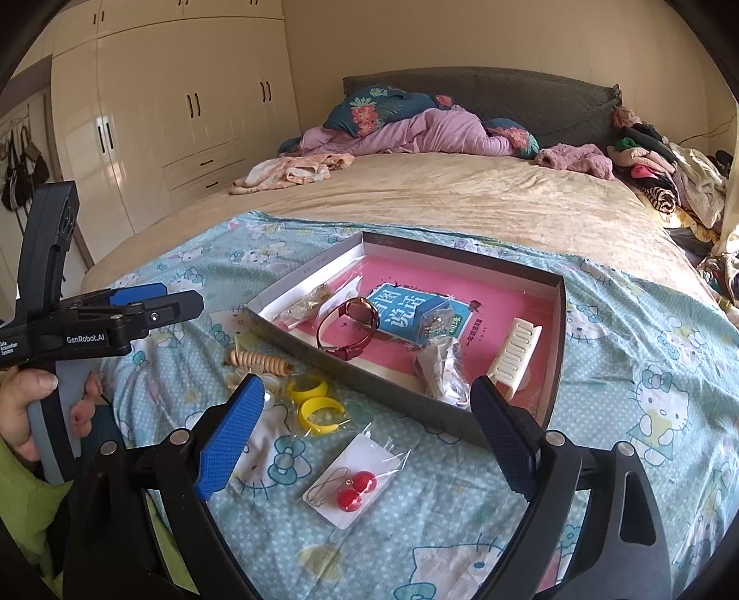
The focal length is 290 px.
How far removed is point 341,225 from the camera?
542 mm

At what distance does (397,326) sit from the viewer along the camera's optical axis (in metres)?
0.294

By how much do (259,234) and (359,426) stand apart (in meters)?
0.490

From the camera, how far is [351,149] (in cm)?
137.3

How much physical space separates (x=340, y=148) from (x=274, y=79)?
67.17 inches

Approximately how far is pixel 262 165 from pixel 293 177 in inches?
8.34

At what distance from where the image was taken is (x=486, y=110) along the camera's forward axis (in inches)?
57.25

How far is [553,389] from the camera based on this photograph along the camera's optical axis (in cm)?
17.1

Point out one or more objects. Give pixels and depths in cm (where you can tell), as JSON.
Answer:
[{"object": "red-strap watch", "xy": [349, 327], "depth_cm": 29.9}, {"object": "gold spiral hair tie", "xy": [260, 363]}, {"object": "cream comb", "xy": [513, 357], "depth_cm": 19.5}, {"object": "shallow grey box", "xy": [350, 369], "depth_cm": 21.3}]

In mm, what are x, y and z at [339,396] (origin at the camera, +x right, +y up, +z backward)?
(-24, -80, -234)

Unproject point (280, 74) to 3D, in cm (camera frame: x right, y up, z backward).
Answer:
(-87.3, 229.6, -205.5)

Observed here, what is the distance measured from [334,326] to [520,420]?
0.796 feet

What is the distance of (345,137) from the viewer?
1316mm

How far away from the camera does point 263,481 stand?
17.7cm

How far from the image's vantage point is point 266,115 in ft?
7.100

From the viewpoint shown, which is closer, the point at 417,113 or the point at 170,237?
the point at 170,237

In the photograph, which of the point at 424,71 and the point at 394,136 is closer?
the point at 394,136
